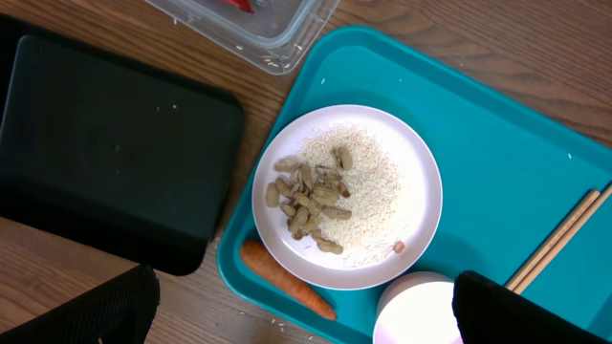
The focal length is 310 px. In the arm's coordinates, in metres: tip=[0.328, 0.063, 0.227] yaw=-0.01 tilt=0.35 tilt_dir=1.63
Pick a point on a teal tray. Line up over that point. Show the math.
Teal tray: at (521, 166)
Going straight down, the gripper lands at: (310, 184)
Gap right in the image ≈ 0.215 m
Gap up in the image ≈ 0.019 m
Image right, in the arm's axes = (cos(yaw), sin(yaw)) = (cos(-0.01), sin(-0.01)) = (1.000, -0.010)
Image up, in the arm's axes = (-sin(yaw), cos(yaw)) = (0.010, 1.000)
Move = gap right · image right + gap up · image up = 0.215 · (1.000, -0.010) + 0.019 · (0.010, 1.000) = (0.215, 0.017) m
Goal = tip + move = (0.328, 0.063) + (0.215, 0.017) = (0.543, 0.080) m
Distance to move = √(0.215² + 0.017²) = 0.216 m
Lined up to begin with (within 0.02 m)? 0.216 ≥ 0.02, so no
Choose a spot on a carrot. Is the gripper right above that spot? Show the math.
Carrot: at (258, 259)
Going straight down, the gripper lands at: (310, 184)
Gap right in the image ≈ -0.051 m
Gap up in the image ≈ -0.078 m
Image right, in the arm's axes = (cos(yaw), sin(yaw)) = (cos(-0.01), sin(-0.01)) = (1.000, -0.010)
Image up, in the arm's axes = (-sin(yaw), cos(yaw)) = (0.010, 1.000)
Move = gap right · image right + gap up · image up = -0.051 · (1.000, -0.010) + (-0.078) · (0.010, 1.000) = (-0.052, -0.077) m
Goal = tip + move = (0.328, 0.063) + (-0.052, -0.077) = (0.276, -0.014) m
Distance to move = √((-0.052)² + (-0.077)²) = 0.093 m
Lined up (within 0.02 m)? 0.093 ≥ 0.02, so no
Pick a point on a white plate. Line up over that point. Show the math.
White plate: at (317, 267)
Going straight down, the gripper lands at: (310, 184)
Gap right in the image ≈ 0.009 m
Gap up in the image ≈ -0.091 m
Image right, in the arm's axes = (cos(yaw), sin(yaw)) = (cos(-0.01), sin(-0.01)) = (1.000, -0.010)
Image up, in the arm's axes = (-sin(yaw), cos(yaw)) = (0.010, 1.000)
Move = gap right · image right + gap up · image up = 0.009 · (1.000, -0.010) + (-0.091) · (0.010, 1.000) = (0.008, -0.091) m
Goal = tip + move = (0.328, 0.063) + (0.008, -0.091) = (0.336, -0.028) m
Distance to move = √(0.008² + (-0.091)²) = 0.091 m
Lined up to begin with (within 0.02 m)? 0.091 ≥ 0.02, so no
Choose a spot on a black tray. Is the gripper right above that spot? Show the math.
Black tray: at (120, 139)
Going straight down, the gripper lands at: (310, 184)
Gap right in the image ≈ -0.200 m
Gap up in the image ≈ 0.042 m
Image right, in the arm's axes = (cos(yaw), sin(yaw)) = (cos(-0.01), sin(-0.01)) = (1.000, -0.010)
Image up, in the arm's axes = (-sin(yaw), cos(yaw)) = (0.010, 1.000)
Move = gap right · image right + gap up · image up = -0.200 · (1.000, -0.010) + 0.042 · (0.010, 1.000) = (-0.200, 0.044) m
Goal = tip + move = (0.328, 0.063) + (-0.200, 0.044) = (0.128, 0.107) m
Distance to move = √((-0.200)² + 0.044²) = 0.205 m
Lined up (within 0.02 m)? 0.205 ≥ 0.02, so no
